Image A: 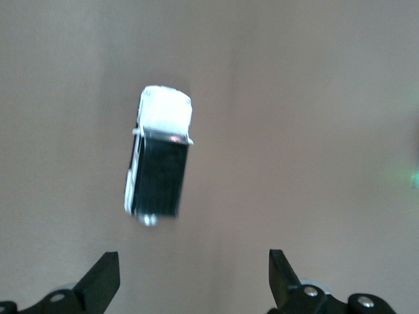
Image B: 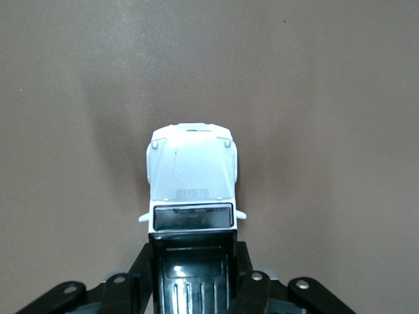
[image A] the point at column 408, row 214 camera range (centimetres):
43.7
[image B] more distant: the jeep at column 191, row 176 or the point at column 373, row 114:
point at column 373, row 114
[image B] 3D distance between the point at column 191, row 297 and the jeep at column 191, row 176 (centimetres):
6.1
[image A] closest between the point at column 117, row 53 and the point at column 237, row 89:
point at column 117, row 53
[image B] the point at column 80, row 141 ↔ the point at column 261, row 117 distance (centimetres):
11.7
